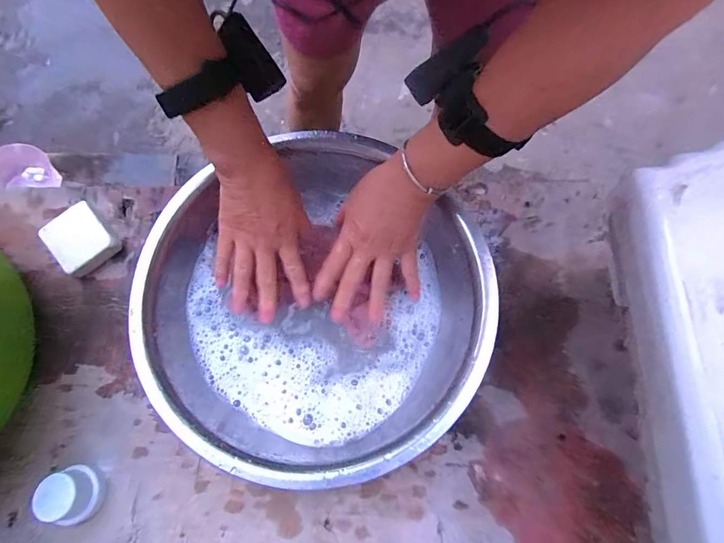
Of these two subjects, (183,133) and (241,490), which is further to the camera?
(183,133)

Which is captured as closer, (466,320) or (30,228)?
(466,320)

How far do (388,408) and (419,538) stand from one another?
0.131 meters

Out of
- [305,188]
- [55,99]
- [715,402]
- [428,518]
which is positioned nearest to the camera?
[715,402]

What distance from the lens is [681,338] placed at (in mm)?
276

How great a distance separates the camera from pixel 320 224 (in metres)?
0.516

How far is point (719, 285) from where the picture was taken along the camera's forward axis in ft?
0.921

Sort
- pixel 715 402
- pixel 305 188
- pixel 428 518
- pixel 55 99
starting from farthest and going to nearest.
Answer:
1. pixel 55 99
2. pixel 305 188
3. pixel 428 518
4. pixel 715 402

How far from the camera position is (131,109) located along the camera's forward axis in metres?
1.181

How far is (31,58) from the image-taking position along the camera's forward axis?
1284mm

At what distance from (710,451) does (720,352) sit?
6.0 cm

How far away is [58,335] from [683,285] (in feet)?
2.100

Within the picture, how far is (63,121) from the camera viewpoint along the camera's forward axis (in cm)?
109.9

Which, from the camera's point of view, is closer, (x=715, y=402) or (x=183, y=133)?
(x=715, y=402)

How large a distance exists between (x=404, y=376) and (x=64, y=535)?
410 mm

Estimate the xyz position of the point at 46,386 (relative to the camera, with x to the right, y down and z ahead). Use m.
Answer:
(-0.394, 0.143, 0.485)

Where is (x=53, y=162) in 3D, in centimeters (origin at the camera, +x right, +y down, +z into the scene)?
(-50.4, -17.7, 63.7)

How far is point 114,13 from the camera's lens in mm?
291

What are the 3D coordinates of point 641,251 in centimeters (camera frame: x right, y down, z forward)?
(19.5, -1.4, 30.2)

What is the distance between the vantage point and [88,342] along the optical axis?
502 millimetres

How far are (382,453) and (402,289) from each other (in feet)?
0.630

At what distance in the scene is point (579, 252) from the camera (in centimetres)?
56.2

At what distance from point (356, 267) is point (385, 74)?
1009mm
